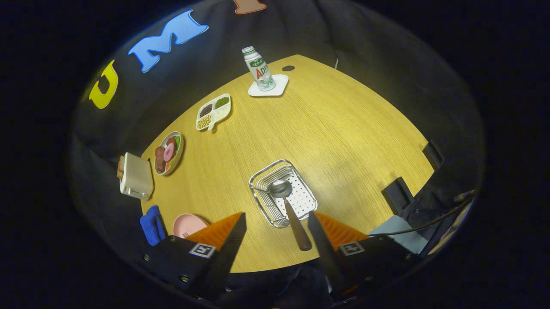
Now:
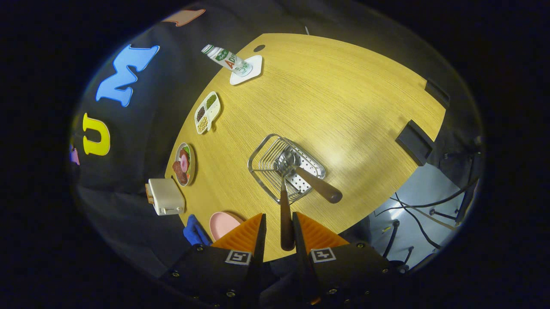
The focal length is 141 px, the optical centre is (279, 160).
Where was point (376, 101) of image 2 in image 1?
[376, 154]
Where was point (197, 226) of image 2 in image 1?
[158, 219]
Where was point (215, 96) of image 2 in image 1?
[227, 99]
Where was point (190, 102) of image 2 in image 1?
[199, 94]
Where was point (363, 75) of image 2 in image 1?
[373, 128]
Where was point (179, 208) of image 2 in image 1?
[144, 194]
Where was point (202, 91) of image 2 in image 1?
[216, 89]
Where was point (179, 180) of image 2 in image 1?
[156, 167]
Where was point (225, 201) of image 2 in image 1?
[200, 205]
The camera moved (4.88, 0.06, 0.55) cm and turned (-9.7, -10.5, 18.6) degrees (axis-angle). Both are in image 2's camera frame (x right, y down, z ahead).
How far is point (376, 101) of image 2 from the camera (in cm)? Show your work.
Same point in image 1: (376, 154)
Lens distortion: too large to triangulate
Estimated depth ~ 19.7 cm
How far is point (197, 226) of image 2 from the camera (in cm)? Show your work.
Same point in image 1: (158, 219)
Lens distortion: too large to triangulate
Estimated depth ~ 42.8 cm
